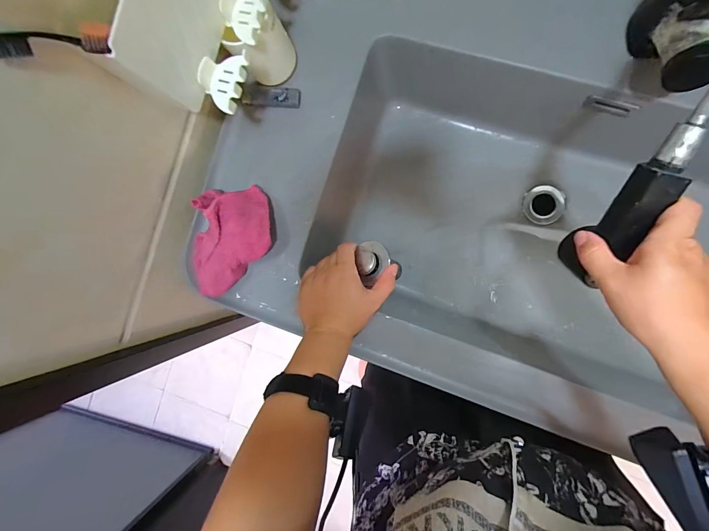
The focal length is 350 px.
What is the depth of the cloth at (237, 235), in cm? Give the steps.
Edges: (217, 189), (217, 297)
Actual size ≈ 13.3 cm
Size in the image = 297 - 189 = 108 px
Distance from the camera = focal length · actual size / size in the image = 350 · 13.3 / 108 = 43.1 cm
